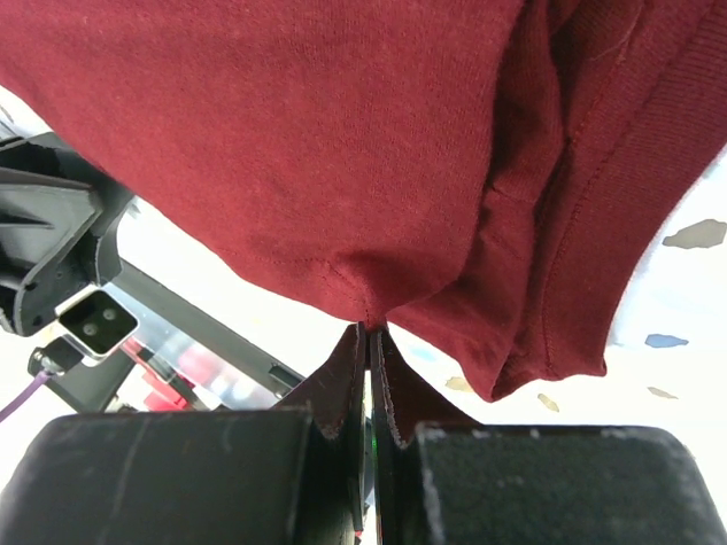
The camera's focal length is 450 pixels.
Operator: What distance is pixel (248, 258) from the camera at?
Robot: Around 17.8 centimeters
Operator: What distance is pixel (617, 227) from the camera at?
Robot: Around 10.2 centimeters
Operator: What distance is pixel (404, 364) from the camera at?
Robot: Around 10.6 centimeters
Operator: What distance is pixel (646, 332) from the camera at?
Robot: Around 12.6 centimeters
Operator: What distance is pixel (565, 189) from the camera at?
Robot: Around 10.1 centimeters
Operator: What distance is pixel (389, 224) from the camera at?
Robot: Around 12.5 centimeters
